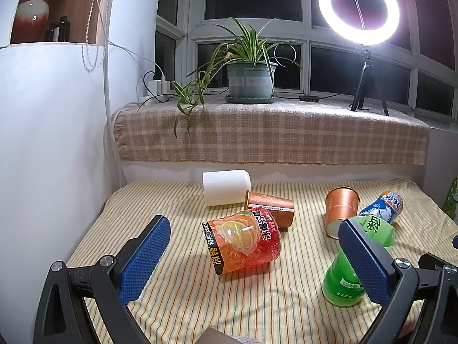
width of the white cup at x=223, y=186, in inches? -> 2.6 in
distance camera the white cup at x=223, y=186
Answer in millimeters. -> 392 mm
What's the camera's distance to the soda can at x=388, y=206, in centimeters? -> 30.4 cm
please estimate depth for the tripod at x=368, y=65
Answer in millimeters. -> 469 mm
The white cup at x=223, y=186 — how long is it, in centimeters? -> 9.3 cm
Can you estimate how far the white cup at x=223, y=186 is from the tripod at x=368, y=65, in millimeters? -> 512 mm
